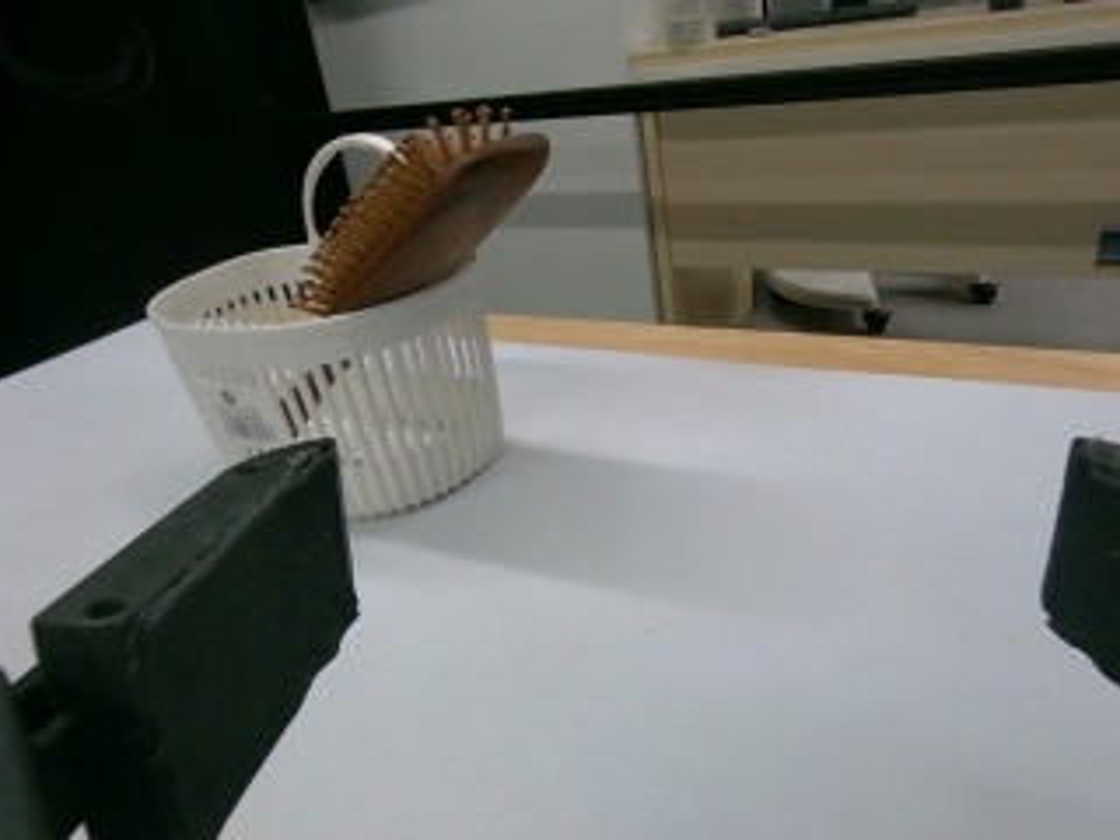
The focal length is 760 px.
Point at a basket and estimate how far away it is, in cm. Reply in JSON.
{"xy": [376, 376], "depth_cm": 32.0}
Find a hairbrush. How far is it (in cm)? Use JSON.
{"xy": [453, 180], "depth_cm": 26.8}
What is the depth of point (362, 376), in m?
0.317
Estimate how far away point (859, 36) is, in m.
1.247
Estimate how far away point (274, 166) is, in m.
1.499
